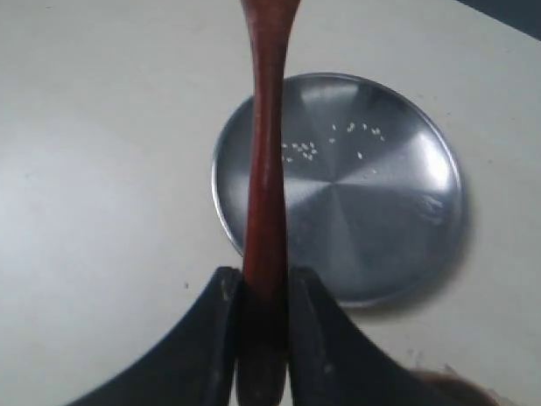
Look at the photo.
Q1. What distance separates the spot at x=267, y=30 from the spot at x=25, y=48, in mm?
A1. Best guess: 377 millimeters.

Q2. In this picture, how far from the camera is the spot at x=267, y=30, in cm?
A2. 11.2 centimeters from the camera.

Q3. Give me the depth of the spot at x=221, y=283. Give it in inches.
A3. 4.1 inches or so.

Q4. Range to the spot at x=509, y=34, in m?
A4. Somewhere near 0.437 meters.

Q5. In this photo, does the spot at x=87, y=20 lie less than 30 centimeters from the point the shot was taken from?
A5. no

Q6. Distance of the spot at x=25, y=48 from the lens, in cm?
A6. Approximately 39.7 centimeters.

